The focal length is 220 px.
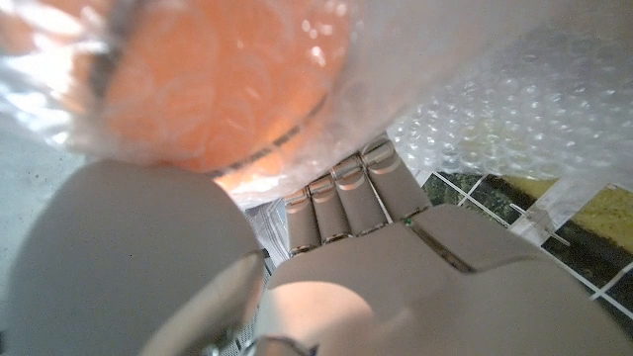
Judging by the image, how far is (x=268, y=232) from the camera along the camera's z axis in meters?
0.800

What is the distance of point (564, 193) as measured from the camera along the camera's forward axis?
335 mm

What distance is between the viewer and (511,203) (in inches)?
14.53

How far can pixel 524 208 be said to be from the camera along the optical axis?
358mm

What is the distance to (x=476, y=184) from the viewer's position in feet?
1.329

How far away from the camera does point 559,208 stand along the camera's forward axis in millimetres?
336

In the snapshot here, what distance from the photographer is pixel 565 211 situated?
1.086 ft

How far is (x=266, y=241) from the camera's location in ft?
2.623
